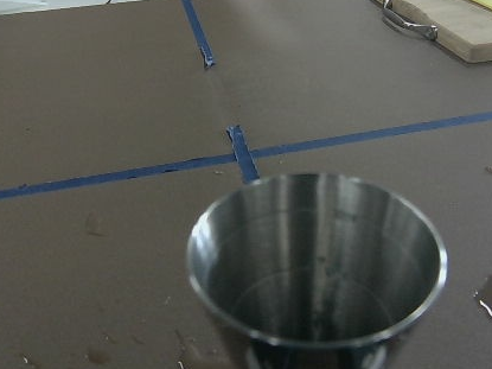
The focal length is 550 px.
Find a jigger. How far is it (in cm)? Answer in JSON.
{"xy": [314, 267], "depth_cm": 19.1}
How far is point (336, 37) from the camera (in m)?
0.544
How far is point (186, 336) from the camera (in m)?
0.233
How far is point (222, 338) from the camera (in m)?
0.160
